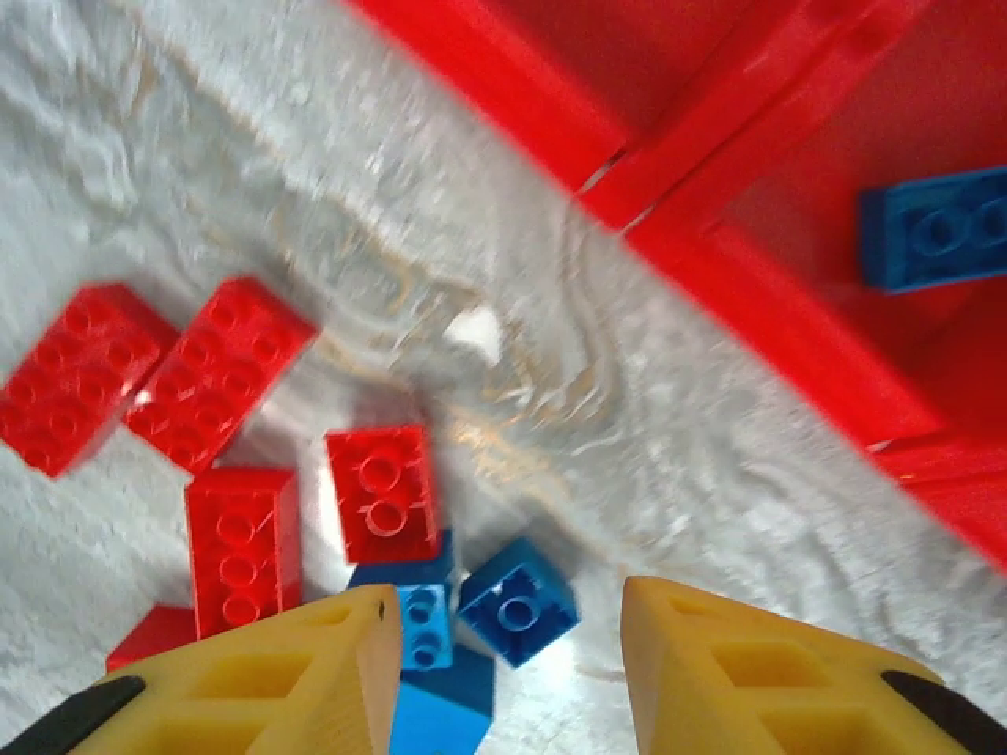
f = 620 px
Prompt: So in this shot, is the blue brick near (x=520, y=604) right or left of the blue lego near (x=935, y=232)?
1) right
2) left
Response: 2

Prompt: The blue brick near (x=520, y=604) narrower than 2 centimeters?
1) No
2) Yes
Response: 1

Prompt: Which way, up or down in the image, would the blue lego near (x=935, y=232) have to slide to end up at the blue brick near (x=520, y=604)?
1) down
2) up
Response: 1

